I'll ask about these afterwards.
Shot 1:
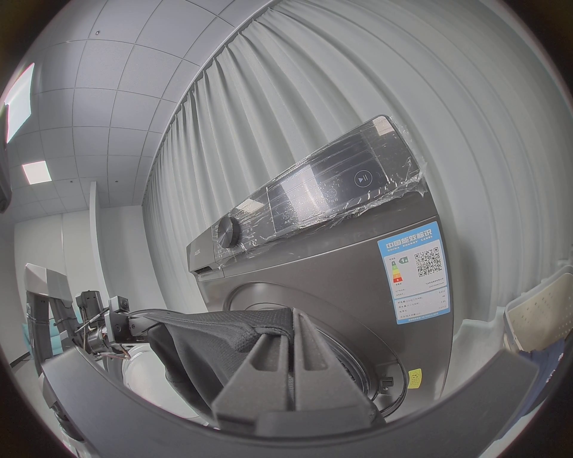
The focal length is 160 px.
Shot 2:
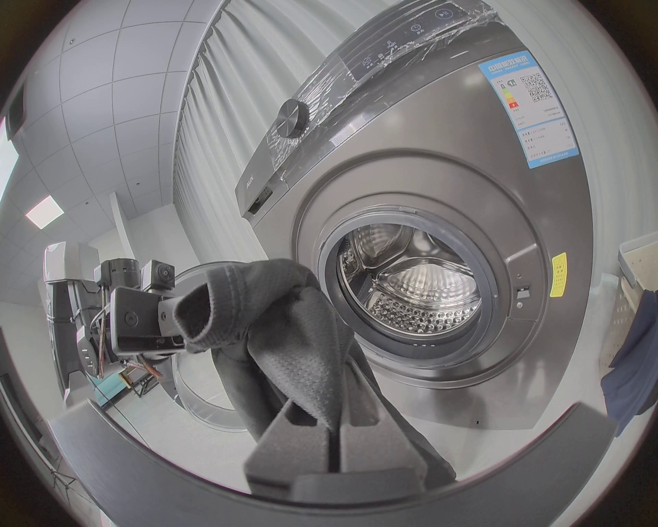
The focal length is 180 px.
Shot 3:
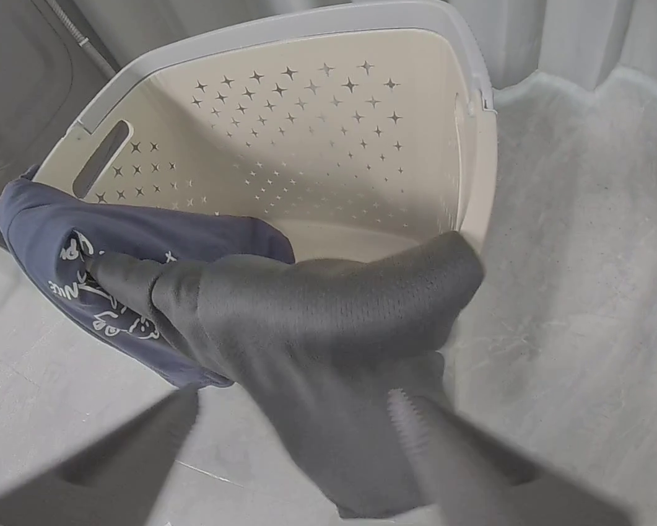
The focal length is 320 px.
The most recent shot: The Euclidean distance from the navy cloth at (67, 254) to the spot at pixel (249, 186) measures 34 cm.
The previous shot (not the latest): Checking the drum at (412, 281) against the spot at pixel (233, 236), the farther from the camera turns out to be the spot at pixel (233, 236).
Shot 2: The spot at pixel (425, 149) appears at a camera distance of 15 cm.
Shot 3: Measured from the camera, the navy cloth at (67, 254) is 18 cm away.
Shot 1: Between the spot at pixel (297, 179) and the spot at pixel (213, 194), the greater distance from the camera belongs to the spot at pixel (213, 194).
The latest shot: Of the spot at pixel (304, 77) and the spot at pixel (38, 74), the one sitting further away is the spot at pixel (38, 74).
